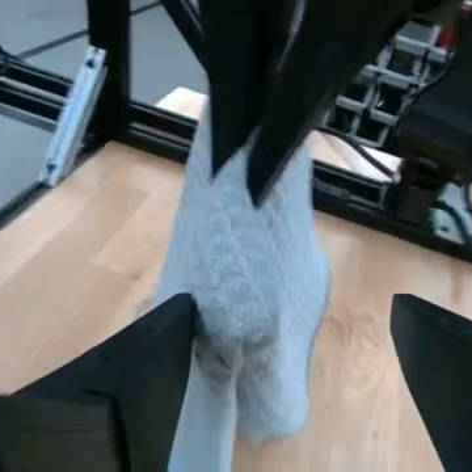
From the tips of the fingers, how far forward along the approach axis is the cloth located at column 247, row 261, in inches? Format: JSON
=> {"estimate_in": 0.5}
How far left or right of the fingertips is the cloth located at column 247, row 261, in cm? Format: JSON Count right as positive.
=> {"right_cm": -1.3}
